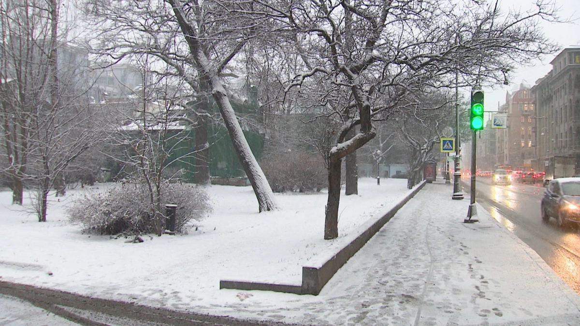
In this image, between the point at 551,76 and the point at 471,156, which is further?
the point at 551,76

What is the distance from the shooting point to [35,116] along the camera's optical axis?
46.6 feet

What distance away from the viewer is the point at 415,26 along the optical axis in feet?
31.5

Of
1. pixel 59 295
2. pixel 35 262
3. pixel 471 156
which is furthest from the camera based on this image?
pixel 471 156

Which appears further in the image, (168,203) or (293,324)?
(168,203)

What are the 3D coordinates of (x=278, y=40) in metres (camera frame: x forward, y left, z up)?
(9.61, 0.25, 2.70)

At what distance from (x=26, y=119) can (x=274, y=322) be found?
545 inches

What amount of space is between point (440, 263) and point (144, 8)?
14.4 meters

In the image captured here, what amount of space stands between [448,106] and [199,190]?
24001 mm

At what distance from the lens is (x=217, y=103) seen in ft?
58.4

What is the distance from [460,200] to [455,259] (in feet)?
53.9

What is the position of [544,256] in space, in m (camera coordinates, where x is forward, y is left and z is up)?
(9.20, -5.38, -1.97)

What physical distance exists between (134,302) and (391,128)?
36181 mm

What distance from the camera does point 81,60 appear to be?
19047 millimetres

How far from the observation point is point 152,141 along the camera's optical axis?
11312mm

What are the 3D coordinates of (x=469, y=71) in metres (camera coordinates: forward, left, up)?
(9.21, -3.79, 1.93)

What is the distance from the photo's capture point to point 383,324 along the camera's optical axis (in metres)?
5.06

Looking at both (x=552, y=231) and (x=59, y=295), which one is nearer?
(x=59, y=295)

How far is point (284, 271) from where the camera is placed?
7.19m

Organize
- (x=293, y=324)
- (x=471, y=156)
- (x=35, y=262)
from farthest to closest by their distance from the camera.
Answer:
(x=471, y=156) → (x=35, y=262) → (x=293, y=324)

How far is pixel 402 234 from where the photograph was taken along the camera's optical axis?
11805 millimetres

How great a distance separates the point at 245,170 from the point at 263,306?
12.5 metres

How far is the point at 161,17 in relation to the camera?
53.2 ft
